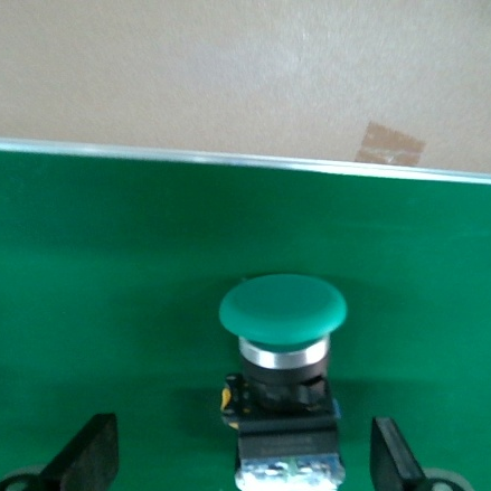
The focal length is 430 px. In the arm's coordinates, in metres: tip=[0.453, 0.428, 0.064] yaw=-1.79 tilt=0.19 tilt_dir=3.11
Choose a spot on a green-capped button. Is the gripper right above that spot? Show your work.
Green-capped button: pixel (281, 393)
Where the gripper would land: (248, 427)
Error right in the image: about 0.012 m
Error up in the image: about 0.025 m
Image right, in the arm's axes = (cos(yaw), sin(yaw)) = (cos(-1.79), sin(-1.79)) = (-0.217, -0.976)
Image up, in the arm's axes = (-sin(yaw), cos(yaw)) = (0.976, -0.217)
Move = error right * image right + error up * image up = 0.012 * (-0.217, -0.976) + 0.025 * (0.976, -0.217) = (0.022, -0.017) m
Target = tip + move = (0.453, 0.428) + (0.022, -0.017) = (0.475, 0.411) m
Length of the move = sqrt(0.022^2 + (-0.017)^2) = 0.028 m
Lined up (within 0.02 m)? 0.028 >= 0.02, so no
